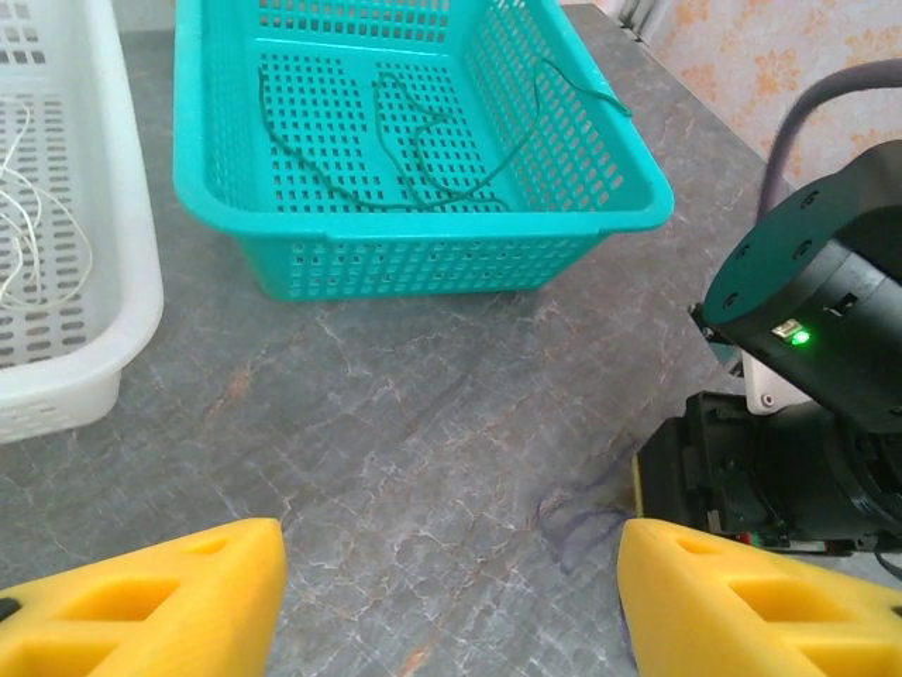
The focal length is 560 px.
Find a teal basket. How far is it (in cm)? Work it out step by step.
Location: (423, 261)
Edges: (174, 150), (649, 150)
Apparent size = 649 - 174 = 475 px
True size ~ 26.2 cm
Depth = focal length * true size / apparent size = 560 * 26.2 / 475 = 30.9 cm
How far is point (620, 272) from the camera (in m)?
0.427
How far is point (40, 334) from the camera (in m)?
0.289
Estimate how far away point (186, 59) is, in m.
0.285
